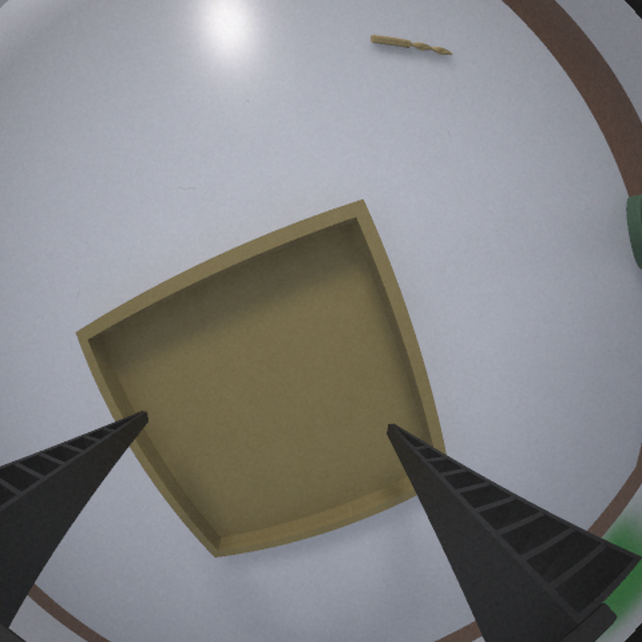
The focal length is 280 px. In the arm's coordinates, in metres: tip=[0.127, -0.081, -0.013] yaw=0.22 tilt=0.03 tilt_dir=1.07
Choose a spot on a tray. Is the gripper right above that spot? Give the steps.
Tray: at (272, 384)
Going straight down, the gripper lands at: (266, 409)
Error right in the picture ≈ 0.003 m
Error up in the picture ≈ 0.014 m
Picture right, in the arm's axes = (cos(yaw), sin(yaw)) = (cos(0.22), sin(0.22)) = (0.976, 0.218)
Picture up, in the arm's axes = (-sin(yaw), cos(yaw)) = (-0.218, 0.976)
Move = error right × picture right + error up × picture up = 0.003 × (0.976, 0.218) + 0.014 × (-0.218, 0.976) = (0.000, 0.014) m
Goal = tip + move = (0.127, -0.081) + (0.000, 0.014) = (0.127, -0.067) m
Length of the move = √(0.000² + 0.014²) = 0.014 m
Lined up (within 0.02 m)? 0.014 < 0.02, so yes
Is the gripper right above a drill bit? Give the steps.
Drill bit: at (407, 44)
Going straight down, the gripper lands at: (266, 409)
Error right in the picture ≈ 0.079 m
Error up in the picture ≈ 0.236 m
Picture right, in the arm's axes = (cos(yaw), sin(yaw)) = (cos(0.22), sin(0.22)) = (0.976, 0.218)
Picture up, in the arm's axes = (-sin(yaw), cos(yaw)) = (-0.218, 0.976)
Move = error right × picture right + error up × picture up = 0.079 × (0.976, 0.218) + 0.236 × (-0.218, 0.976) = (0.026, 0.248) m
Goal = tip + move = (0.127, -0.081) + (0.026, 0.248) = (0.153, 0.167) m
Length of the move = √(0.026² + 0.248²) = 0.249 m
Lined up (within 0.02 m)? 0.249 ≥ 0.02, so no
